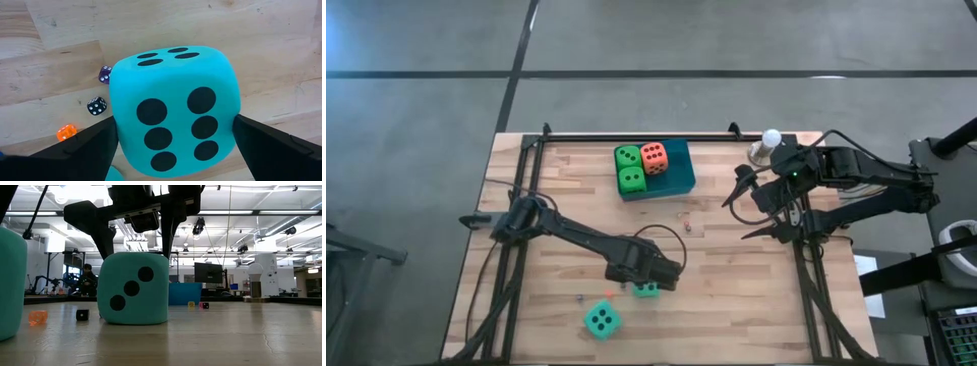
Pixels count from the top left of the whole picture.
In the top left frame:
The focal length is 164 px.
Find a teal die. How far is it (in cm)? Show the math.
Pixel: (173, 110)
Edges: (117, 123), (240, 98)
Apparent size = √((240 - 117)² + (123 - 98)²) = 126 px
Physical size ≈ 7.5 cm
Depth = focal length · physical size / apparent size = 164 · 7.5 / 126 = 9.8 cm
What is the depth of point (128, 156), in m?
0.10
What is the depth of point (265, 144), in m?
0.08
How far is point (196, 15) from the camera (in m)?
0.14
